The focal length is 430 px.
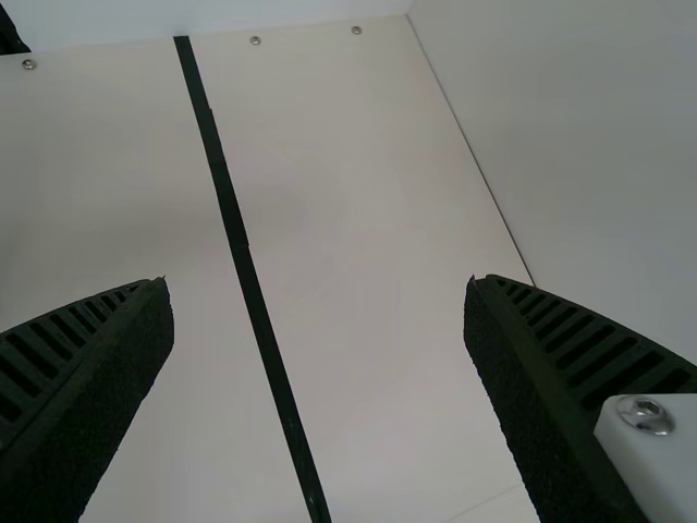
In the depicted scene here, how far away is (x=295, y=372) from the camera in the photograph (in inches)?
16.33

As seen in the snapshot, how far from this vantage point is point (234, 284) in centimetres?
43.3

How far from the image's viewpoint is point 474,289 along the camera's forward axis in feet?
0.355

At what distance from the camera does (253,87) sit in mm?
519

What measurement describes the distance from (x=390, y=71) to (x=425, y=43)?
0.072 metres

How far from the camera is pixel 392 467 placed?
15.79 inches

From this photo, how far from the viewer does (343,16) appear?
58.2cm

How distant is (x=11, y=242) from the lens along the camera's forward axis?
40.7cm

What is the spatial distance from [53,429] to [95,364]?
1.5 centimetres

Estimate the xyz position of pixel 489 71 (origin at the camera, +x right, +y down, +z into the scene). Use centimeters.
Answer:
(16.0, -21.7, 48.6)

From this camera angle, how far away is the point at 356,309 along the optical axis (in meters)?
0.448

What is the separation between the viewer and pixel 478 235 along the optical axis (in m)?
0.507

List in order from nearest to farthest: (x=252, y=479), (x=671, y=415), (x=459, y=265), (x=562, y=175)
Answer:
(x=671, y=415)
(x=252, y=479)
(x=562, y=175)
(x=459, y=265)

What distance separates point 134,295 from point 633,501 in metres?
0.102

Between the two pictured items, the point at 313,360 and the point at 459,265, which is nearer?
the point at 313,360

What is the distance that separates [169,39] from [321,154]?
239mm

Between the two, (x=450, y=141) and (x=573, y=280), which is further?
(x=450, y=141)

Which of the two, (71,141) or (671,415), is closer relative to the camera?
(671,415)

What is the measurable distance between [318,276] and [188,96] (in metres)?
0.265

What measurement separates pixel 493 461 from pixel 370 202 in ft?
0.986

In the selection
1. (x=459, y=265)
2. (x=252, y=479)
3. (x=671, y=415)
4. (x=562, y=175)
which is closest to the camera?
(x=671, y=415)

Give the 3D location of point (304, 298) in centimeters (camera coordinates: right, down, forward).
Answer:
(-4.6, 3.8, 44.2)

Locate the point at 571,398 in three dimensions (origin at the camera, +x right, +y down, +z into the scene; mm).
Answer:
(37, 23, 70)
